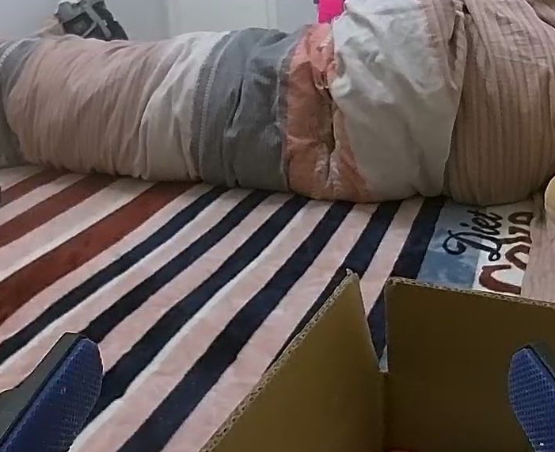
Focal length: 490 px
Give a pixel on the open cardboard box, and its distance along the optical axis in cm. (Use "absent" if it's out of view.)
[448, 368], 24.6 cm
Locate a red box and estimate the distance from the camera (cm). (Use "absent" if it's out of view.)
absent
